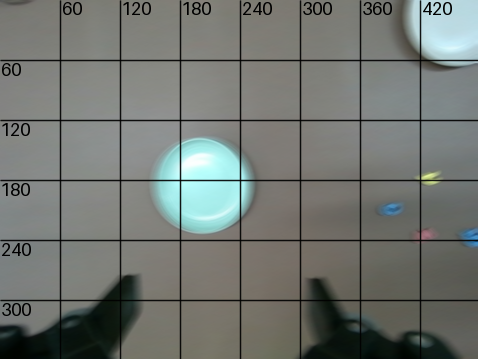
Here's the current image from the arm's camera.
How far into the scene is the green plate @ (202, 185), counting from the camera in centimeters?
The scene depth at the green plate @ (202, 185) is 62.2 centimeters.

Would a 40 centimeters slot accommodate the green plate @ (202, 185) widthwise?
yep

